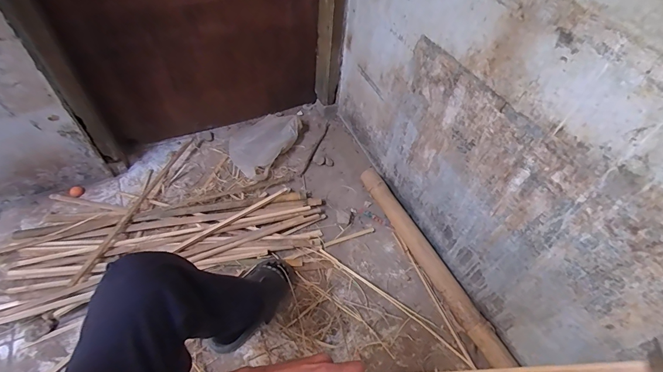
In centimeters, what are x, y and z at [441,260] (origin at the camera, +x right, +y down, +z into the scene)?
(36.4, 24.7, 115.7)

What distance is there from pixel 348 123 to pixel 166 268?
1.127 m

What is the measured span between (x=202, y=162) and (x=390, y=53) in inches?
34.90

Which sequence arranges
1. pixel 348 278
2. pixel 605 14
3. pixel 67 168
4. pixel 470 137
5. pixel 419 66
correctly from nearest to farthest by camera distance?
1. pixel 605 14
2. pixel 470 137
3. pixel 419 66
4. pixel 348 278
5. pixel 67 168

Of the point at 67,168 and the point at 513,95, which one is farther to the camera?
the point at 67,168

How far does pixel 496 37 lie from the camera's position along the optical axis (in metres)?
0.719

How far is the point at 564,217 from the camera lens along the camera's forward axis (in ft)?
2.298

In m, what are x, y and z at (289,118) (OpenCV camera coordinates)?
(-0.178, -0.288, 1.488)

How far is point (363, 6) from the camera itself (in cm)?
114.6

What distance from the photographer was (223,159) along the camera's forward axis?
4.700ft

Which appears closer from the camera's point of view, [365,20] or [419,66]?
[419,66]

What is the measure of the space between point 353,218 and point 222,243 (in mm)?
457

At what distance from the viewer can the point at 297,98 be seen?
5.232 ft

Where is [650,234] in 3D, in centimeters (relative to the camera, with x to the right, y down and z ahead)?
(51.7, 7.9, 56.5)

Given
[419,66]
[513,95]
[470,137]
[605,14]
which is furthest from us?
[419,66]

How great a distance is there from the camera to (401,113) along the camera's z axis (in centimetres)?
113.2

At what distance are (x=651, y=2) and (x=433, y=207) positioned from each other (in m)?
0.736

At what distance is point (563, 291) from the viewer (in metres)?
0.757

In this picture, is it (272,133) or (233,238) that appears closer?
(233,238)

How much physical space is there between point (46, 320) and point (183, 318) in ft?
2.518

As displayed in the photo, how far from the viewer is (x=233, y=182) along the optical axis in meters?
1.341

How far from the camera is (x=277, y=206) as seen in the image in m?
1.231

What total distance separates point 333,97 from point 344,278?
820 mm
